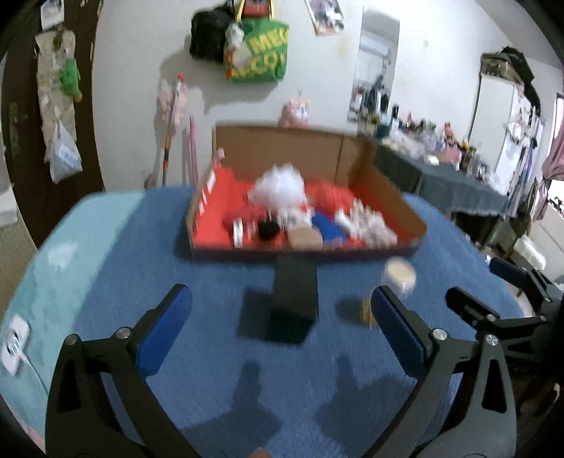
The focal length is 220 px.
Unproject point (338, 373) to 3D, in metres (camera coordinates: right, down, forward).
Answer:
(0.060, 0.152, 0.178)

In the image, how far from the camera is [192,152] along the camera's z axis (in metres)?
1.215

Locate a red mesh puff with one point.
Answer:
(335, 199)

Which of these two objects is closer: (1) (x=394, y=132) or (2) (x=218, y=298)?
(2) (x=218, y=298)

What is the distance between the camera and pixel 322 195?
0.410 metres

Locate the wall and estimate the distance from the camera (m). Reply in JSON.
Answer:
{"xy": [255, 101], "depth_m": 1.132}

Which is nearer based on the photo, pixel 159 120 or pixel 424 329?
pixel 424 329

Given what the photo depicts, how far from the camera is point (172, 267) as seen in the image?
267 millimetres

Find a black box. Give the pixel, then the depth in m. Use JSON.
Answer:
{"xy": [294, 299], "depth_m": 0.179}

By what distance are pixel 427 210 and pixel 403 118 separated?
3.805 ft

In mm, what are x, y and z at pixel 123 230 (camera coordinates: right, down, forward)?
(-277, 11, 314)

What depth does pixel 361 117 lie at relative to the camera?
1.259 m

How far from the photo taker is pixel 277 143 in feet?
1.486

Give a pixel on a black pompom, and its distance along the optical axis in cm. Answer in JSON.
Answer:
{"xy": [269, 229], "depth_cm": 31.3}

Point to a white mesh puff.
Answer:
(280, 189)

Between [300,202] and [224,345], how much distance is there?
27.1 centimetres

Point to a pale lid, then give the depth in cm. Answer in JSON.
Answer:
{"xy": [398, 278], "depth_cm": 19.4}

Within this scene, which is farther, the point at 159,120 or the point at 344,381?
the point at 159,120

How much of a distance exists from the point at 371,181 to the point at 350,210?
0.120 m

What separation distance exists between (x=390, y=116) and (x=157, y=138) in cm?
157.8

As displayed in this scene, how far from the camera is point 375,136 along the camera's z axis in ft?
3.875

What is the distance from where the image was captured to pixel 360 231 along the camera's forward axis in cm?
35.9

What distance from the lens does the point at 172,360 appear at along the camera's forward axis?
0.544 ft
